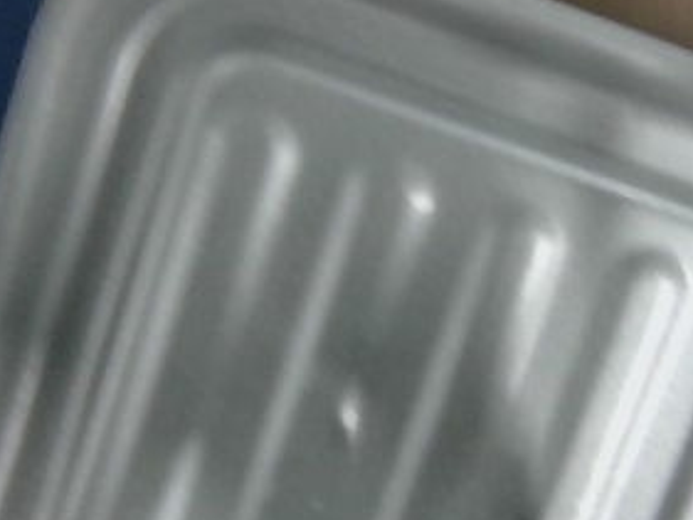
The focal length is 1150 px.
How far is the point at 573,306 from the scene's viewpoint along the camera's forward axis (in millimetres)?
166

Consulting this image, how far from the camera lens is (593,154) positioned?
0.531 ft

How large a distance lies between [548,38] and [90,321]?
0.076m

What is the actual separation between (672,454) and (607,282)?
2.8 centimetres

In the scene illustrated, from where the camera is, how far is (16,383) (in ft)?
0.546

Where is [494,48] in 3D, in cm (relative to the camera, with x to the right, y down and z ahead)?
(2.1, -3.0, 15.9)

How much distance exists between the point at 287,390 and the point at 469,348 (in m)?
0.027

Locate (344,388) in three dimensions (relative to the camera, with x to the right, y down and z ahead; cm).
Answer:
(0.0, 1.9, 16.9)

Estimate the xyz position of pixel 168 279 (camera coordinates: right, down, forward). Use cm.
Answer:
(-2.5, 0.3, 16.6)

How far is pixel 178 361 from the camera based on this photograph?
0.168m

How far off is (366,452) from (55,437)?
0.045 m

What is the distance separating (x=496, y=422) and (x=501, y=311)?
1.7cm

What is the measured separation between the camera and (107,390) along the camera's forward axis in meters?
0.169

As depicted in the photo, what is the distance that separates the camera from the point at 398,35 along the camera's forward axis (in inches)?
6.27

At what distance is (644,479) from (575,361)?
0.021 metres

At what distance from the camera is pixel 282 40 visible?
6.28 inches

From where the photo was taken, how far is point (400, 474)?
17.1cm

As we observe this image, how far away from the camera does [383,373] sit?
0.168m
